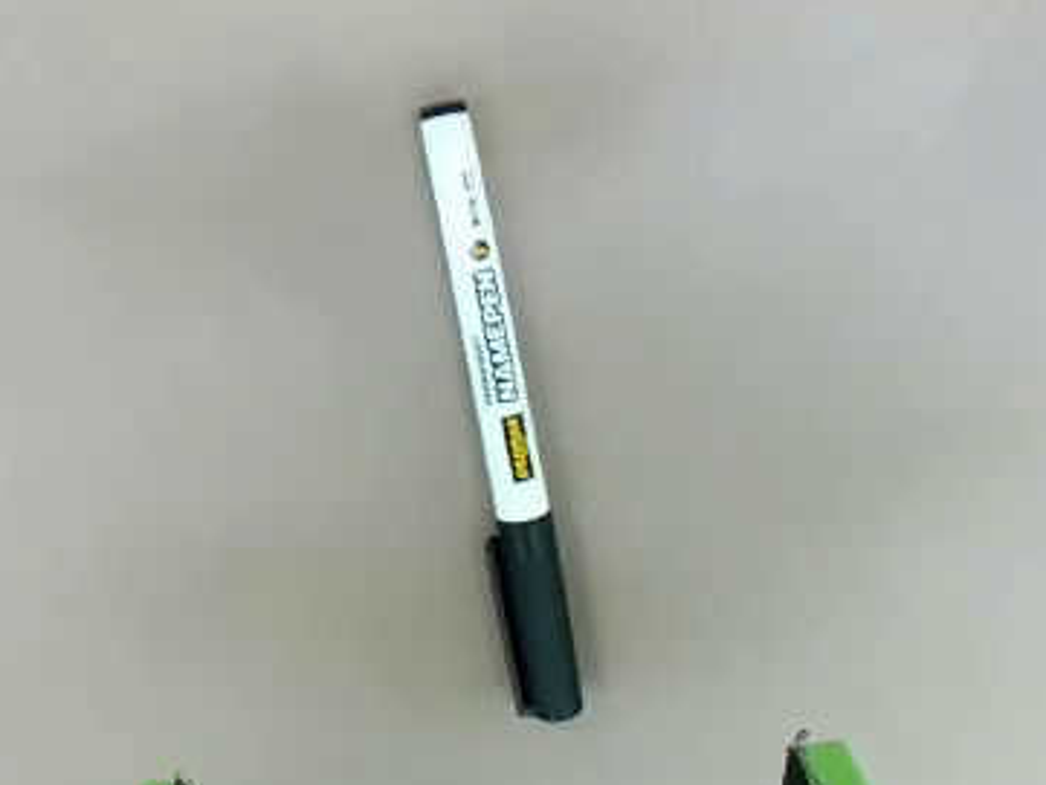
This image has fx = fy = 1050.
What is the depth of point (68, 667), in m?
0.251
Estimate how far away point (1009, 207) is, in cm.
20.2
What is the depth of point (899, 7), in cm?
19.1
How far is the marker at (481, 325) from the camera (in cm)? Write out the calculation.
Real size ≈ 13.6 cm
Endpoints: (442, 106), (554, 722)
Size in the image = √((554 − 442)² + (722 − 106)²) = 626 px
Distance = focal length × real size ÷ size in the image = 1050 × 13.6 ÷ 626 = 22.8 cm
